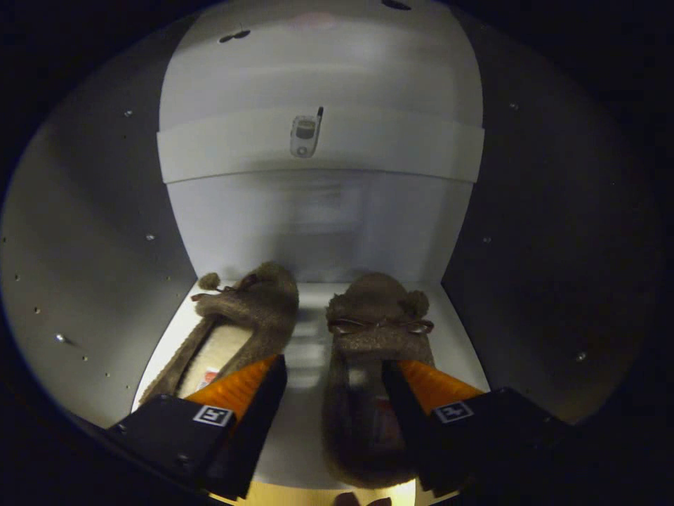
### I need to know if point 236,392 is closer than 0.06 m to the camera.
no

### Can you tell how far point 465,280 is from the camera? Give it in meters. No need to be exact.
0.27

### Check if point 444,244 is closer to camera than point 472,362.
no

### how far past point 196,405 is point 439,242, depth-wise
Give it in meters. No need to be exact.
0.23

